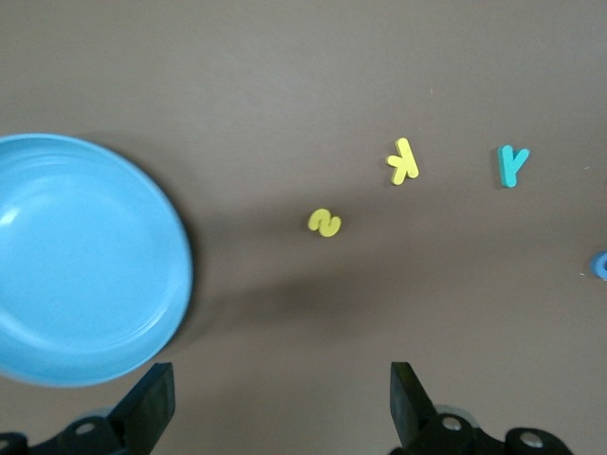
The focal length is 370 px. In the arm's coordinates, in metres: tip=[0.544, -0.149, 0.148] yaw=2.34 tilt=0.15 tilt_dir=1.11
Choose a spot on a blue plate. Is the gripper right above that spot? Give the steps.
Blue plate: pixel (96, 260)
Going straight down, the gripper lands at: (284, 264)
Gap right in the picture ≈ -0.151 m
Gap up in the picture ≈ 0.011 m
Picture right, in the arm's axes = (cos(yaw), sin(yaw)) = (cos(2.34), sin(2.34)) = (-0.696, 0.718)
Picture up, in the arm's axes = (-sin(yaw), cos(yaw)) = (-0.718, -0.696)
Move = gap right * picture right + gap up * picture up = -0.151 * (-0.696, 0.718) + 0.011 * (-0.718, -0.696) = (0.097, -0.116) m
Target = tip + move = (0.544, -0.149) + (0.097, -0.116) = (0.641, -0.265) m
Length of the move = sqrt(0.097^2 + (-0.116)^2) = 0.151 m
Lined up (within 0.02 m)? 0.151 >= 0.02, so no
